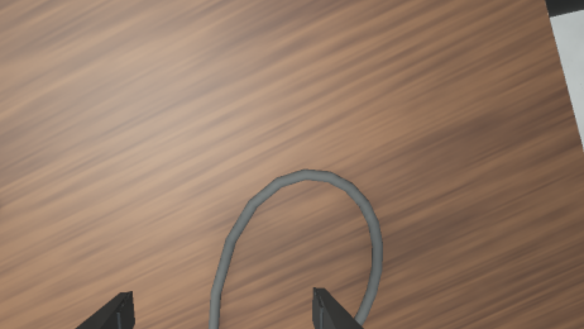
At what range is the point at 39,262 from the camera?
20.8cm

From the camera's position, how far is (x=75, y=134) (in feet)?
0.643

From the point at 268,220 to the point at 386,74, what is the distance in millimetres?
110

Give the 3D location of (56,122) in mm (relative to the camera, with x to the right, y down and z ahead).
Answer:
(-134, -24, 193)

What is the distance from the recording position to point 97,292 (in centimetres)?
21.7

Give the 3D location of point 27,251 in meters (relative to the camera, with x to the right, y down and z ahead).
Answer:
(-0.164, 0.054, 0.205)

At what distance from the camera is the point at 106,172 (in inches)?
7.98

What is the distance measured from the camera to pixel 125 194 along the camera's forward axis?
0.207 meters

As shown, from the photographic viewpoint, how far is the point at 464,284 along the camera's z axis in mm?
250

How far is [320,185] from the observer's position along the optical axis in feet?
0.729

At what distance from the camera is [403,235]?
237 millimetres

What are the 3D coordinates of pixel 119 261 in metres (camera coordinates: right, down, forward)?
(-0.109, 0.061, 0.215)

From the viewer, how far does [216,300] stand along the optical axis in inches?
8.73

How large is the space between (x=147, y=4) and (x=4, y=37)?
0.259 feet
